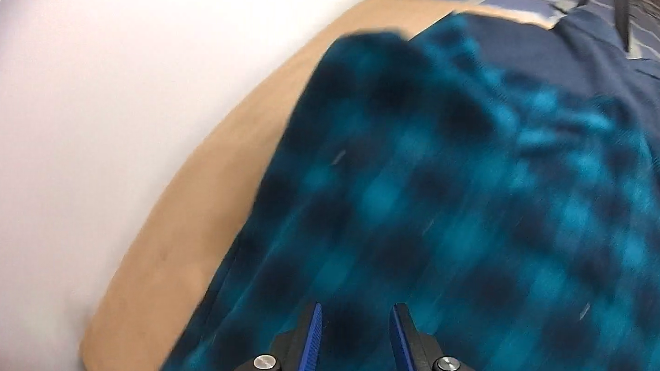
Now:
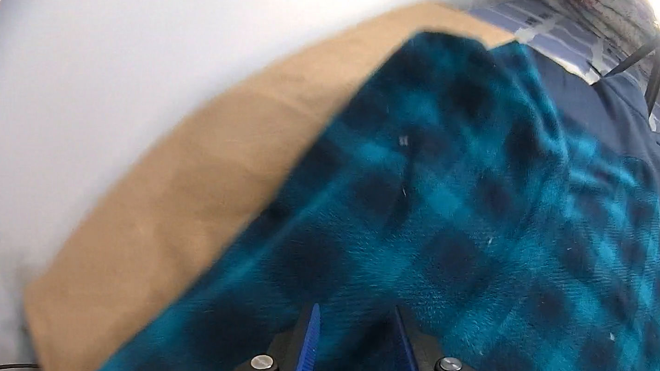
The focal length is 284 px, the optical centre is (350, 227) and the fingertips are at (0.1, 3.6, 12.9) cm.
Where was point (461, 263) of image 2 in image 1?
[402, 259]
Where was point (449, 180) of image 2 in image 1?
[382, 182]
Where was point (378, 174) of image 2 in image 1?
[323, 192]
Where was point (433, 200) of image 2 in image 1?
[368, 206]
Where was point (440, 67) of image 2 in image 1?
[361, 71]
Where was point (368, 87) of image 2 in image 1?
[297, 114]
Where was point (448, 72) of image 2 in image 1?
[369, 74]
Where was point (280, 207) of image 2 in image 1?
[252, 238]
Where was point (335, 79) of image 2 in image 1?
[281, 111]
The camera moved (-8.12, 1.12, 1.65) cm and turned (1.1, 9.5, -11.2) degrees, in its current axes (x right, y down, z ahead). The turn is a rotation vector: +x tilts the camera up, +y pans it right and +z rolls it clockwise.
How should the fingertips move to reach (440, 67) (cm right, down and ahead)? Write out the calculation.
In image 1: (361, 71)
Lens distortion: too large to triangulate
Depth by eye ≈ 23.3 cm
Right of the camera ≈ 8.8 cm
Down from the camera ≈ -15.6 cm
Offset = (right, down, depth) - fingertips = (8.8, -15.6, 23.3) - (0.1, 3.6, 12.9) = (8.7, -19.2, 10.4) cm
Would the fingertips close on that exact spot? no
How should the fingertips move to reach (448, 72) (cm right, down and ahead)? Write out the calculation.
In image 1: (369, 74)
Lens distortion: too large to triangulate
Depth by eye ≈ 23.2 cm
Right of the camera ≈ 9.5 cm
Down from the camera ≈ -15.0 cm
Offset = (right, down, depth) - fingertips = (9.5, -15.0, 23.2) - (0.1, 3.6, 12.9) = (9.4, -18.6, 10.3) cm
Would the fingertips close on that exact spot? no
